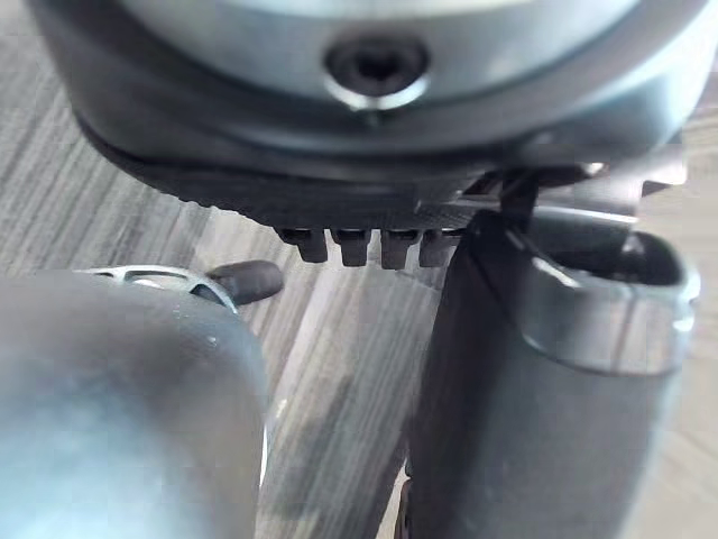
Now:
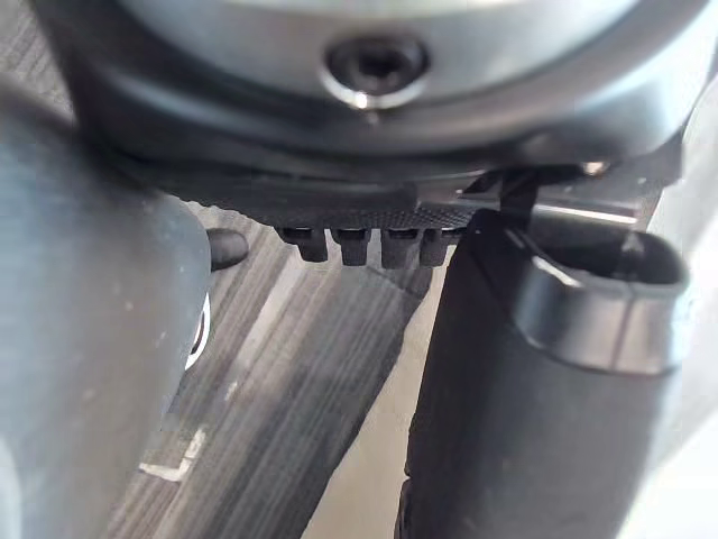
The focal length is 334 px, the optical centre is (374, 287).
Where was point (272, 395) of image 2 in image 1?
[320, 408]
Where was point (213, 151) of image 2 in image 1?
on the gripper
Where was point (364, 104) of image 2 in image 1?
moved
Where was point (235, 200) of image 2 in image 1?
on the gripper
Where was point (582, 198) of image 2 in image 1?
moved
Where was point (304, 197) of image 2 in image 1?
on the gripper
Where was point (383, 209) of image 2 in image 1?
on the gripper
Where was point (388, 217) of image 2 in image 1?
on the gripper
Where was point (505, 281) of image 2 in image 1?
on the gripper
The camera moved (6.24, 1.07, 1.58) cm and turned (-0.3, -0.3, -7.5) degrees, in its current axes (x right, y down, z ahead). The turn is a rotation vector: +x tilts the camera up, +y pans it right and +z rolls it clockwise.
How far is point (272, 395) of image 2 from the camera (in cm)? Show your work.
Match in image 1: (320, 408)
Lens distortion: small
Corrected for the turn = (320, 408) rotated by (0.3, 0.3, 7.5) degrees = (307, 398)
Shift in x = 307 − 272 = 35 px
Pixels from centre = 307 − 374 = -67 px
Depth = (focal length × move right − pixels from centre × move ahead) ÷ shift = (334 × 6.24 − (-67) × 1.58) ÷ 35 = (2084.16 − (-105.86)) ÷ 35 = 2190.02 ÷ 35 = 62.6 cm
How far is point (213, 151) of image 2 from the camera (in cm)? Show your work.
Match in image 1: it moves with the camera, so can't triangulate
Estimated depth ≈ 5.2 cm
